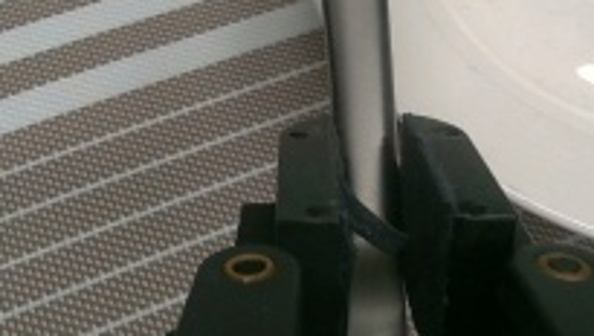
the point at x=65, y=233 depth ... 17 cm
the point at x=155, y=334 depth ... 16 cm
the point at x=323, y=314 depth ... 8 cm
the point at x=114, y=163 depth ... 18 cm
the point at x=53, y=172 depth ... 18 cm
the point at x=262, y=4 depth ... 20 cm
